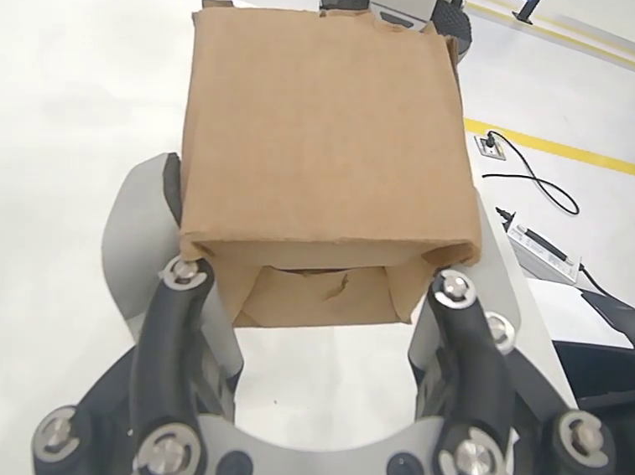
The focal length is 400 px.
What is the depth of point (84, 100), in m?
0.331
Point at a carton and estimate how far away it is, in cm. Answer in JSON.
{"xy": [322, 136], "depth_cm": 10.4}
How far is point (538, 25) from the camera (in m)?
3.089
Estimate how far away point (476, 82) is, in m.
2.119
